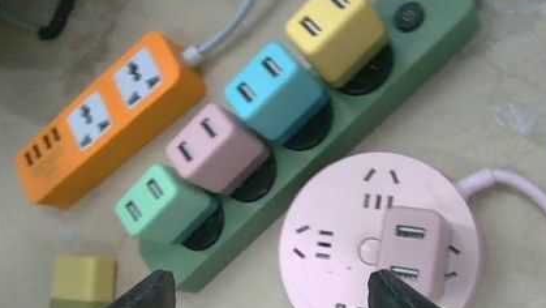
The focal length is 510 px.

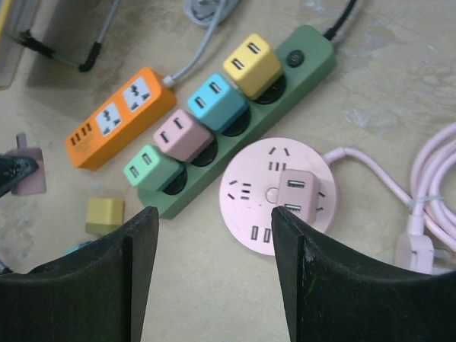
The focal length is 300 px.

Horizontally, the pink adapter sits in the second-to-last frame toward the right.
